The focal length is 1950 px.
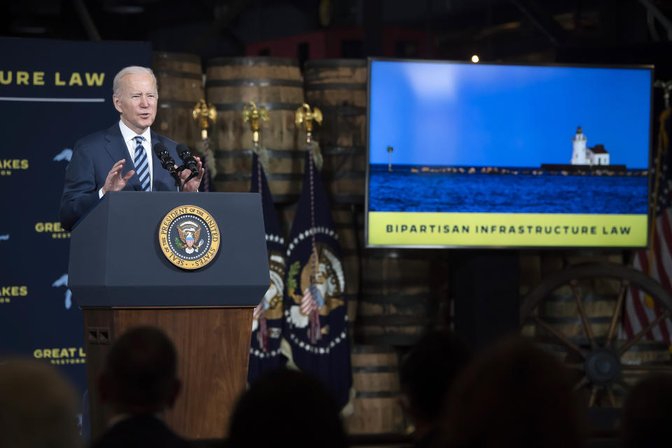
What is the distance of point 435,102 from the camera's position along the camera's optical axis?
10617mm

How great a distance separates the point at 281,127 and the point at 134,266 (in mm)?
5614

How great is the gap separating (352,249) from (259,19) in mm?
13810

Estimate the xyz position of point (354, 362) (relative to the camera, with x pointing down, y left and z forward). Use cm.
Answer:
(83, -11, 1170)

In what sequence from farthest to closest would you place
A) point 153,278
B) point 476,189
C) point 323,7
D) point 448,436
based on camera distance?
1. point 323,7
2. point 476,189
3. point 153,278
4. point 448,436

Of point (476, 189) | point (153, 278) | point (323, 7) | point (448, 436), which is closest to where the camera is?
point (448, 436)

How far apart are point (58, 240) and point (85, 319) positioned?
385 cm

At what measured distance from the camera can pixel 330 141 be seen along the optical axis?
11320mm

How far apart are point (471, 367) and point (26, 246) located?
7229mm

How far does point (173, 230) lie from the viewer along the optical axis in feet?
18.8

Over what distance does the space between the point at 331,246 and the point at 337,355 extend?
0.63 meters

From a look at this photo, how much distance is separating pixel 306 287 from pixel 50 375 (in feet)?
26.6

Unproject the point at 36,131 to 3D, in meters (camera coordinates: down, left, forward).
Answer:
(-0.46, 1.50, 9.77)

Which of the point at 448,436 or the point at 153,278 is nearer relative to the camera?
the point at 448,436

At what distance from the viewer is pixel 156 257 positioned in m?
5.72

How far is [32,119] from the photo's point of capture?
9.75 metres

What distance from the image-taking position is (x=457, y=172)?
34.8 ft

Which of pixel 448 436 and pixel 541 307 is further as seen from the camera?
pixel 541 307

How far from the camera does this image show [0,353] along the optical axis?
371 inches

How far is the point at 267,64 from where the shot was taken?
11312 millimetres

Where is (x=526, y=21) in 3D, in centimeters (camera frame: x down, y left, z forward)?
(-202, -191, 1950)

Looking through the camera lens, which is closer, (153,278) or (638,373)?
(153,278)

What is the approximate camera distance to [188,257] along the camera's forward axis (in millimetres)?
5742
